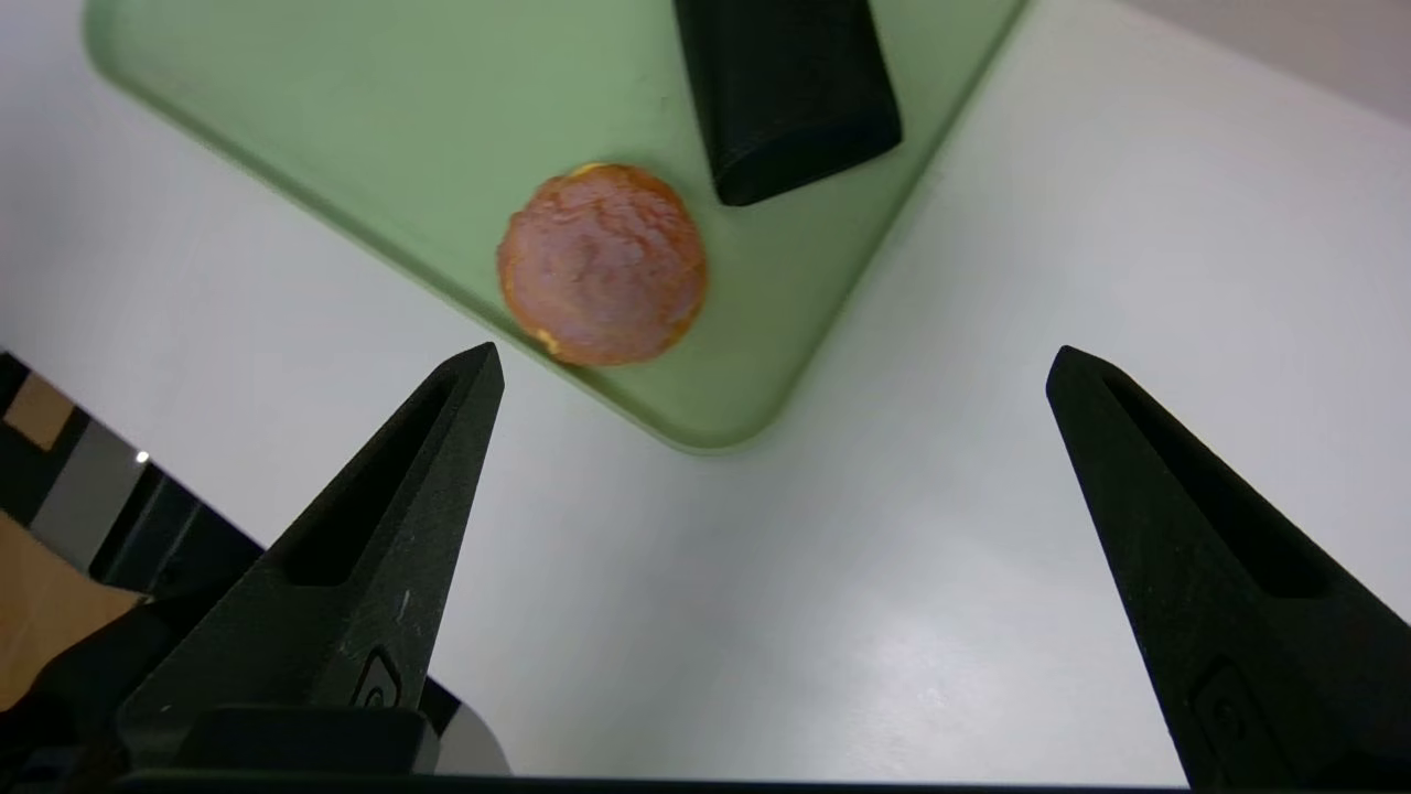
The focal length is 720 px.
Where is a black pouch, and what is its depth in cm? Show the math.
Position in the image: (790, 86)
Edges: (695, 106), (881, 57)
Apparent size = √((881 - 695)² + (106 - 57)²) = 192 px
Real size ≈ 6.8 cm
Depth = focal length · real size / apparent size = 720 · 6.8 / 192 = 25.5 cm
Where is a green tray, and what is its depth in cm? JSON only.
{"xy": [404, 108], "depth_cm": 31.1}
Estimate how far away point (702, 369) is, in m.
0.284
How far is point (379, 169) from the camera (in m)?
0.313
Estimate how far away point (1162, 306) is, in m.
0.255
